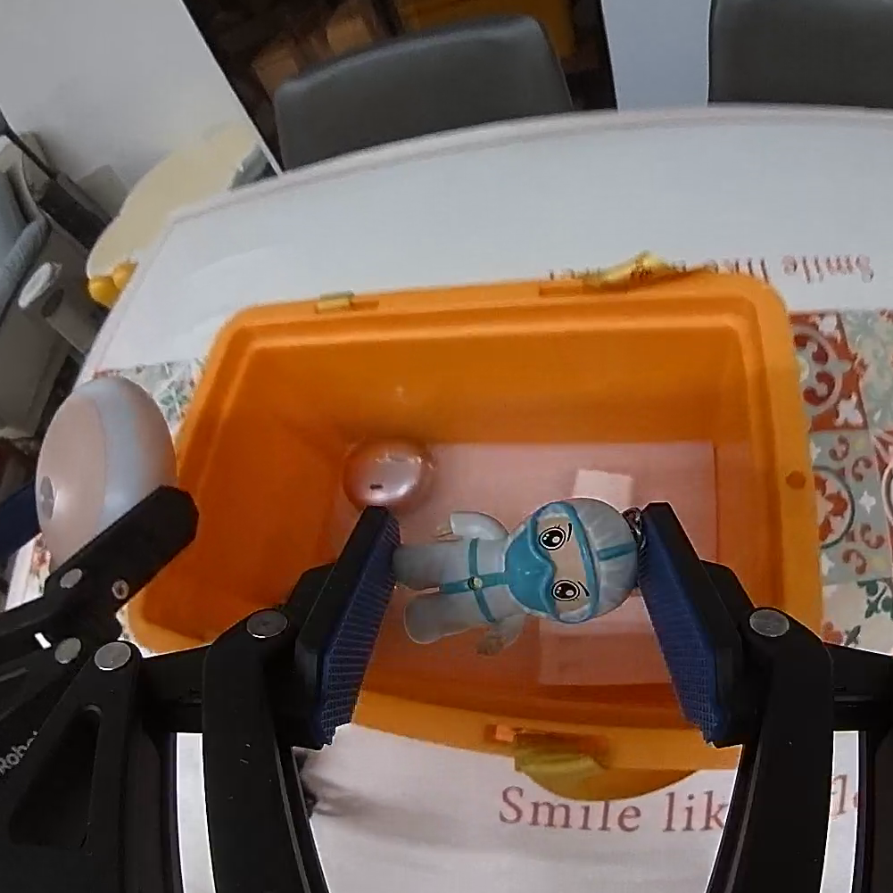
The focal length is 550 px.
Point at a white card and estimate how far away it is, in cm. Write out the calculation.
Pixel: (598, 482)
Edges: (574, 479), (632, 494)
Size in pixels = sqrt((632 - 574)^2 + (494 - 479)^2) = 60 px
Real size ≈ 3.4 cm
Distance from the camera = focal length * real size / size in pixels = 550 * 3.4 / 60 = 31.2 cm
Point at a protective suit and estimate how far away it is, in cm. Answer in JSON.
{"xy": [517, 566], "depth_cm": 10.5}
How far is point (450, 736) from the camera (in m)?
0.153
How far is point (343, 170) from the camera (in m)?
0.622
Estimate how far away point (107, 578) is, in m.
0.098
